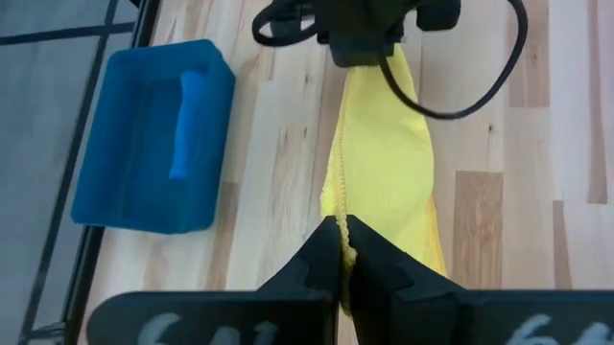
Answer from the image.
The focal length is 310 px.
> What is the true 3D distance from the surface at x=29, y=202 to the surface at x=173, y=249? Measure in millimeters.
About 1825 millimeters apart.
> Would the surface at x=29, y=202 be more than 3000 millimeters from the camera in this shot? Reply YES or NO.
NO
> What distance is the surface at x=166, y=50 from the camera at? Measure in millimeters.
It's about 427 millimeters away.
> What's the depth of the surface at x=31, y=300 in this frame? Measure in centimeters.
The depth is 151.8 centimeters.
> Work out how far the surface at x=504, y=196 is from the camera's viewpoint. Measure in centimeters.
32.3 centimeters, roughly.
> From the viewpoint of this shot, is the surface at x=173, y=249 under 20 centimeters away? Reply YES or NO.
NO
